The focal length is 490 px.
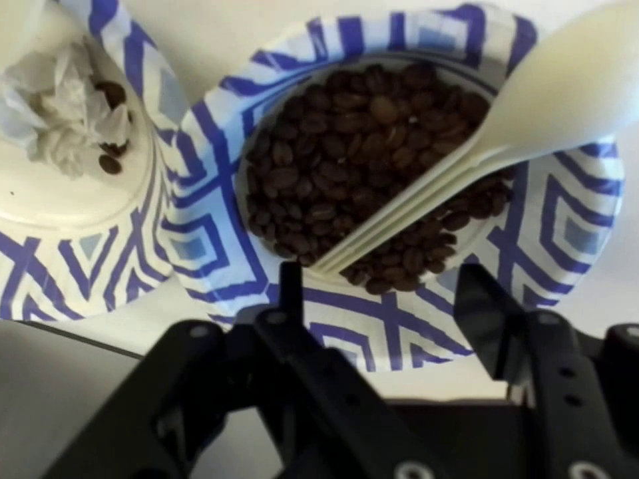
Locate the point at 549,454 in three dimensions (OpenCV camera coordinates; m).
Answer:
(0.034, 0.032, 0.075)

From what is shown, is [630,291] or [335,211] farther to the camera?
[630,291]

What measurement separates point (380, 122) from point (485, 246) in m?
0.07

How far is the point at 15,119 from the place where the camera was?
0.16m

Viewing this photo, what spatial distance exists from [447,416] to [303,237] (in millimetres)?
109

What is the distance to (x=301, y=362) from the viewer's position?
9.8cm

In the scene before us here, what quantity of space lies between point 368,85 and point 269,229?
0.07m

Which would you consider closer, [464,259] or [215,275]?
[215,275]

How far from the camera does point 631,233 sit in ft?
0.68

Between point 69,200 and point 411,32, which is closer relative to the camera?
point 411,32

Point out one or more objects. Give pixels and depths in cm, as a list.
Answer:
- white spoon (585, 80): 11.9 cm

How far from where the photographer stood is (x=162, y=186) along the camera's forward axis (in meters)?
0.17

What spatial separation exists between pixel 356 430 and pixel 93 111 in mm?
138

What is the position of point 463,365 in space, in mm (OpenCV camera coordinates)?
(77, 68, 268)

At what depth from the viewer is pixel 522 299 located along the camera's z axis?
191 millimetres

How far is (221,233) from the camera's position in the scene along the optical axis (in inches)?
6.87

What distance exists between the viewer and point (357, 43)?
0.11 metres

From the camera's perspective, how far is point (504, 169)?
0.18 metres
